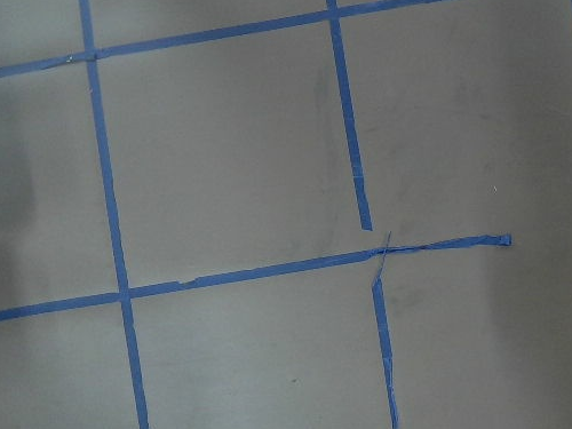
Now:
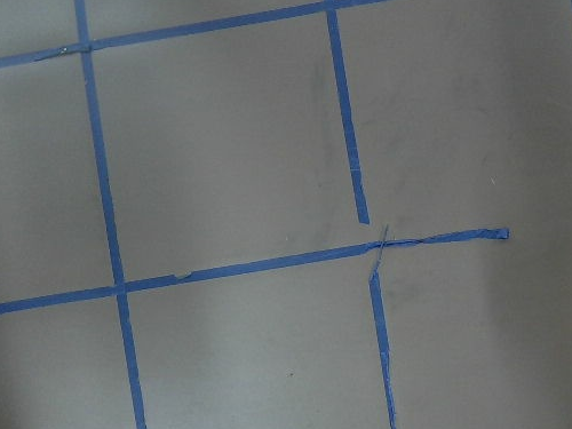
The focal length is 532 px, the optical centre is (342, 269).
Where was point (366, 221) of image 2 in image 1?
[369, 227]
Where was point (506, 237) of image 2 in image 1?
[508, 243]
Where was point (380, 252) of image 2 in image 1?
[383, 258]
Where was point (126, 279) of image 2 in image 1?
[130, 286]
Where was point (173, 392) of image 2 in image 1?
[176, 398]
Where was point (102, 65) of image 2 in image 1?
[107, 74]
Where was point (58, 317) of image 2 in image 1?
[63, 323]
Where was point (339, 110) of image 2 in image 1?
[342, 117]
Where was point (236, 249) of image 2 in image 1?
[239, 256]
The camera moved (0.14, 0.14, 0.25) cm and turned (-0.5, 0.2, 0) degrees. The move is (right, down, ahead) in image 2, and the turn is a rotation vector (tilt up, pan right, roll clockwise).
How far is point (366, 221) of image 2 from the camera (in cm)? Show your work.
Match in image 1: (369, 227)
Lens distortion: small
Corrected for the turn = (369, 227) rotated by (0.5, -0.2, 0) degrees = (367, 222)
Shift in x = 367 - 366 = 1 px, too small to triangulate
Depth by eye ≈ 51.4 cm
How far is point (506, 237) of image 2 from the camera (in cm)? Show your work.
Match in image 1: (508, 243)
Lens distortion: small
Corrected for the turn = (508, 243) rotated by (0.5, -0.2, 0) degrees = (506, 238)
Shift in y = 238 - 237 = 1 px, too small to triangulate
Depth by eye ≈ 51.2 cm
